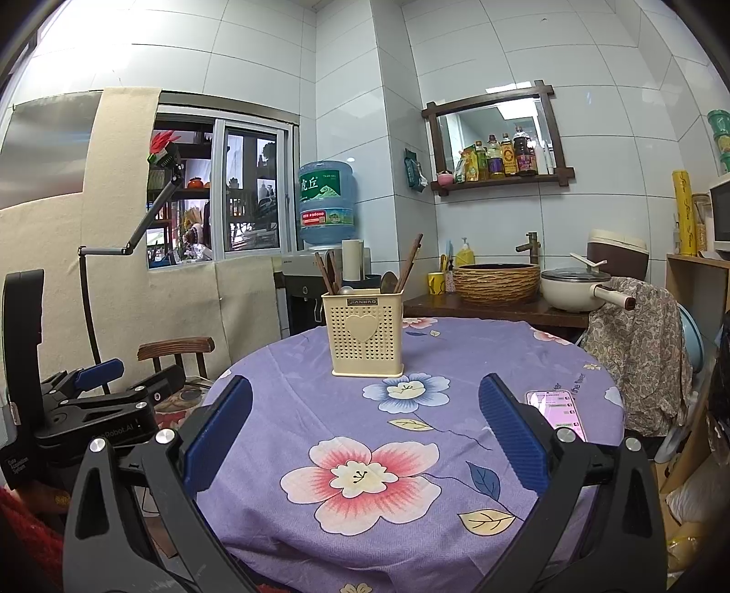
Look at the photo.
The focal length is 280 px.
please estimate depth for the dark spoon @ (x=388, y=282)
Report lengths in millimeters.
Around 522 mm
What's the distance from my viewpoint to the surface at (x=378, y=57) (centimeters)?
Around 107.0 cm
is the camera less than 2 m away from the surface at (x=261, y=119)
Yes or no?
Yes
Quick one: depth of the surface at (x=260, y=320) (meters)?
Around 1.253 m
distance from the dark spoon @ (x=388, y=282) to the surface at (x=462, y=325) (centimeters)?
Around 35.7 cm
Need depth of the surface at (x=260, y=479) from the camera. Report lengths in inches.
Around 9.4 in
